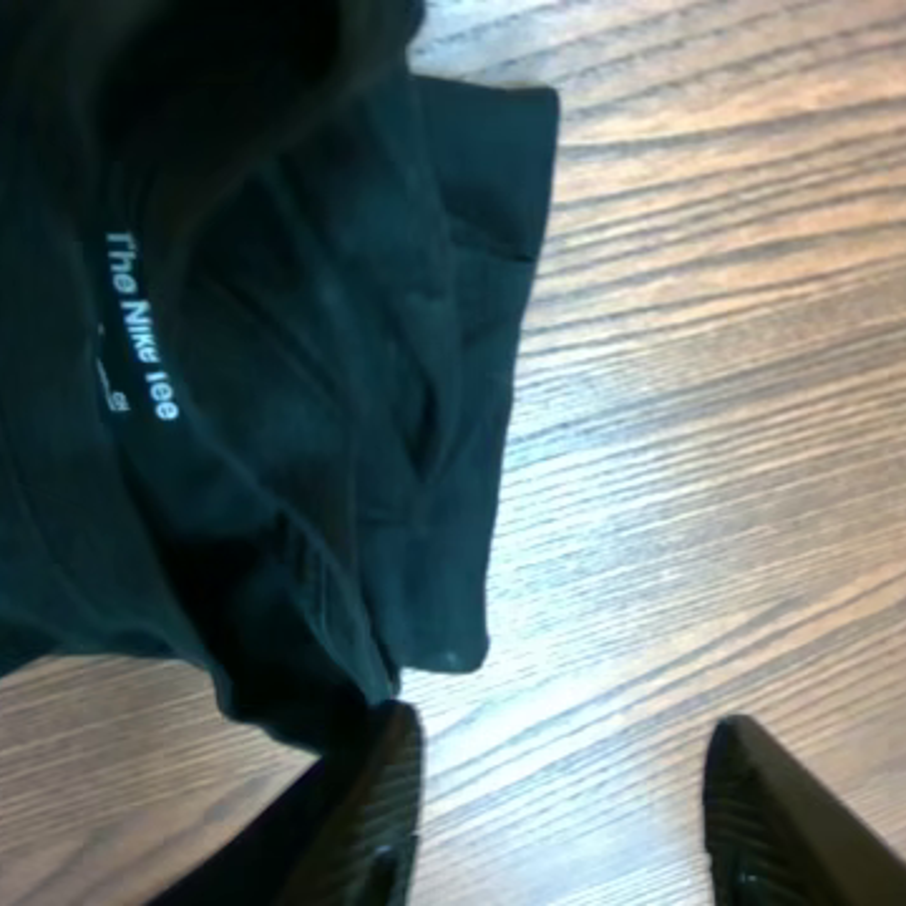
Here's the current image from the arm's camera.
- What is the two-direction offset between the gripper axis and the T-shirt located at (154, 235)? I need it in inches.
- Move 3.1 in to the left and 1.6 in up.
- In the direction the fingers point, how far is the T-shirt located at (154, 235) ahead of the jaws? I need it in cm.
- 8.5 cm ahead.
